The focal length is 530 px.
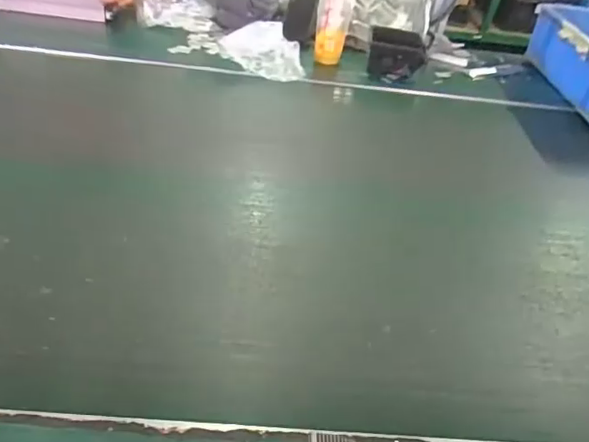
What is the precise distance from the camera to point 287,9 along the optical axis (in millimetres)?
1308

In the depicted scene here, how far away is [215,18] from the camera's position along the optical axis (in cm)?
126.9

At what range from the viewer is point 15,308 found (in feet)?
1.894

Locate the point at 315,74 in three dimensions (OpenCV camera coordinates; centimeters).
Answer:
(4.1, -30.9, 120.3)

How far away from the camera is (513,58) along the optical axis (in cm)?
137.2

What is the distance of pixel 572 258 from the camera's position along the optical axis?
818 mm

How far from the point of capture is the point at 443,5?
131.6 centimetres

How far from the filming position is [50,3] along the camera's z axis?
118.2 centimetres

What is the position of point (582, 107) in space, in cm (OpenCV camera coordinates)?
(57.0, -21.8, 113.5)

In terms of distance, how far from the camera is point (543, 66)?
1.301 m

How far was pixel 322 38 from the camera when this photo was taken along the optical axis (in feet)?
3.857
